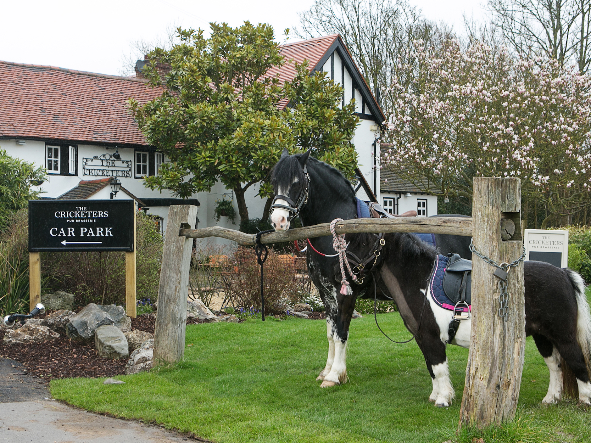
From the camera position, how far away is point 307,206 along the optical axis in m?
5.80

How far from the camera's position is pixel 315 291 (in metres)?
12.7

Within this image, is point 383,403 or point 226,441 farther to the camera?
point 383,403

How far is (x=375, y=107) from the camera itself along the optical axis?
24858 mm

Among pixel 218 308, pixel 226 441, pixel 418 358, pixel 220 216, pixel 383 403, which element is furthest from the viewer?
pixel 220 216

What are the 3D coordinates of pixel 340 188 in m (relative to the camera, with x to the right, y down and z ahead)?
(0.47, -0.34, 5.86)

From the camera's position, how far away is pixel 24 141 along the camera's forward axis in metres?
19.6

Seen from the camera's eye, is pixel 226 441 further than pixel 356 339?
No

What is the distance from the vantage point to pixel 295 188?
5473 mm

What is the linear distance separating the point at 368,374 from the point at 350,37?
2633 cm

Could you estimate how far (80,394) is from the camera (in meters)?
5.91

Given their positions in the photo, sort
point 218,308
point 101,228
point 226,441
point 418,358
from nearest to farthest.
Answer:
point 226,441, point 418,358, point 101,228, point 218,308

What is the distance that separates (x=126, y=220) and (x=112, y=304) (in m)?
1.42

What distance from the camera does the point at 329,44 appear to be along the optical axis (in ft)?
75.1

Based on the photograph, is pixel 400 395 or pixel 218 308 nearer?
pixel 400 395

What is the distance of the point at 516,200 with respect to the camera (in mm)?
3859

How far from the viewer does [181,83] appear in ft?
60.2

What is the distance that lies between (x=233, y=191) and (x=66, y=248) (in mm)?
14127

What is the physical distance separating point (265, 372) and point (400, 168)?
17219mm

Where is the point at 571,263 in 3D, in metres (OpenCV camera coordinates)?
(7.60, 1.16, 15.62)

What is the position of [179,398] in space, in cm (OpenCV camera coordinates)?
(-115, 175, 563)

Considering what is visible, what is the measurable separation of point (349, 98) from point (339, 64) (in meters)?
1.45

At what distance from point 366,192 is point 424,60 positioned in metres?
5.96
